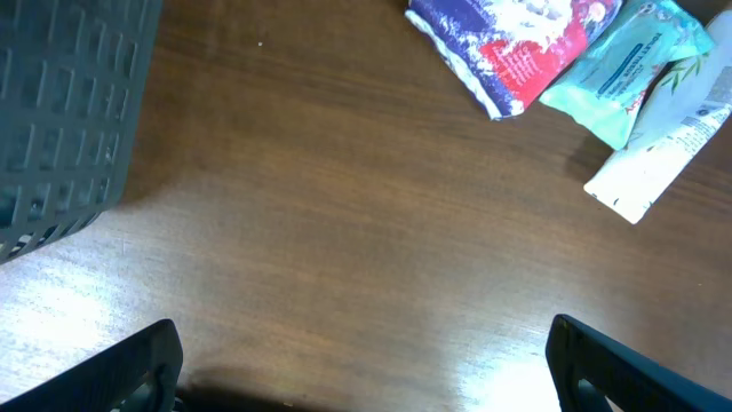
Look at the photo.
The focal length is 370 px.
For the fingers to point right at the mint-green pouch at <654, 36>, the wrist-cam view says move up.
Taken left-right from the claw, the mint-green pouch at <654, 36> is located 23.9 cm to the right.
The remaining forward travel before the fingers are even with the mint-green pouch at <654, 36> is 26.7 cm.
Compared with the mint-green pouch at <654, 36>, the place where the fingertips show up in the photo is lower.
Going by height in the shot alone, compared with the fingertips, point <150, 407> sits lower.
